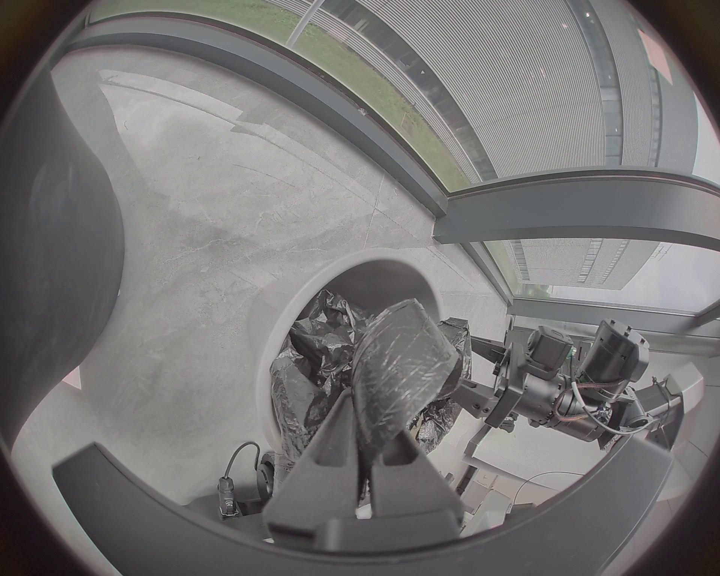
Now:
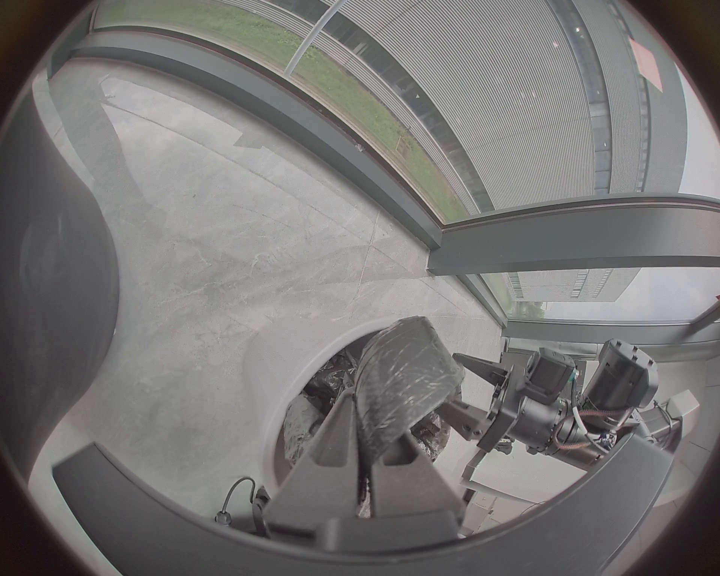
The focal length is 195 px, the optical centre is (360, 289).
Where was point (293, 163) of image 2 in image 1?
[296, 126]
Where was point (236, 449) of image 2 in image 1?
[240, 411]
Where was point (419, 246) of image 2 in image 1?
[424, 212]
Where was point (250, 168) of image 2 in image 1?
[254, 131]
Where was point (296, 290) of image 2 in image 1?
[300, 248]
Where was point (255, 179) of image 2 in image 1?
[259, 141]
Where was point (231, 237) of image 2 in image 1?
[236, 196]
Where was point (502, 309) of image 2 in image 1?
[508, 286]
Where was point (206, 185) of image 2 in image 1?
[211, 148]
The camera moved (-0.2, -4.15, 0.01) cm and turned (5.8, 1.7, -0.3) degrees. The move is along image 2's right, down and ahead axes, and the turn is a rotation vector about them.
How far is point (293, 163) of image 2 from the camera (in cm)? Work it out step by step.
Match in image 1: (296, 126)
Lens distortion: too large to triangulate
Depth by eye ~ 33.3 cm
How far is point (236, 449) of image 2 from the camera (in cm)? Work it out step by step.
Match in image 1: (240, 411)
Lens distortion: too large to triangulate
Depth by eye ~ 25.8 cm
